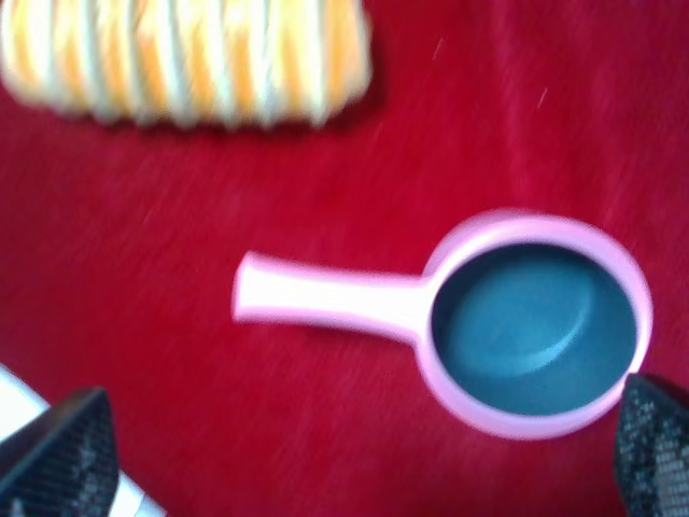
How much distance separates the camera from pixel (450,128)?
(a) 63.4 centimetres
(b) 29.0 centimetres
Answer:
(b)
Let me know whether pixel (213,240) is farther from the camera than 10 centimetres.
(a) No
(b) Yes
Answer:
(b)
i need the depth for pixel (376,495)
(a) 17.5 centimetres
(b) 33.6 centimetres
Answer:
(b)
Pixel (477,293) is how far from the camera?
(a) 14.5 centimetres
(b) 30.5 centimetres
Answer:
(b)
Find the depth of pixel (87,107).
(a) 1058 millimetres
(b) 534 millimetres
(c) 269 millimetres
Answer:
(c)
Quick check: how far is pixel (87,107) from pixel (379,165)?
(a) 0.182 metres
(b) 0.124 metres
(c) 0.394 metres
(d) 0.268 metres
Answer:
(b)
